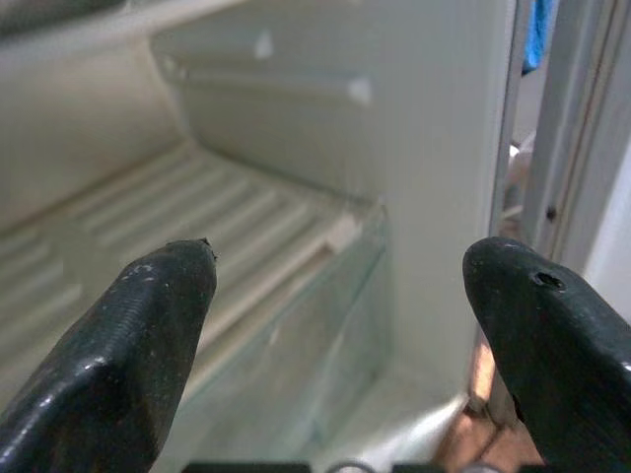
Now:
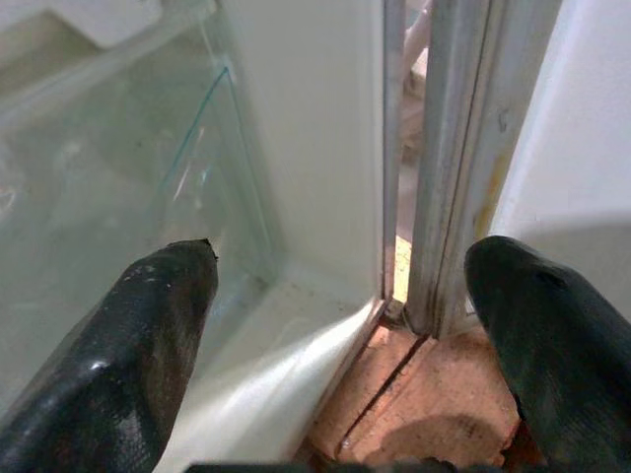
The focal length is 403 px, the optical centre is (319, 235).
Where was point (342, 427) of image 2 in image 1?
out of view
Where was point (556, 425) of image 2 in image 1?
on the gripper
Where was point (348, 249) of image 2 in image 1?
[444, 356]
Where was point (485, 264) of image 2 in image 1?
on the gripper
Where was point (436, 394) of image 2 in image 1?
out of view
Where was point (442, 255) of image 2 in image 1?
hidden
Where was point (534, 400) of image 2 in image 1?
on the gripper
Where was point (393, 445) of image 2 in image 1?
out of view
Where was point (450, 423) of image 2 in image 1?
out of view
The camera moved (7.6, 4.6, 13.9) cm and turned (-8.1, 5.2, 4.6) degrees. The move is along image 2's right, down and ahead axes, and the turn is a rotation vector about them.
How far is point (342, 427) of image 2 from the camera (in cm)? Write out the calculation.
Same point in image 1: out of view, so can't triangulate
Depth ~ 30.3 cm
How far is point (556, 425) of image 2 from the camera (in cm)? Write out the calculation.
Same point in image 1: it moves with the camera, so can't triangulate
Depth ~ 7.1 cm
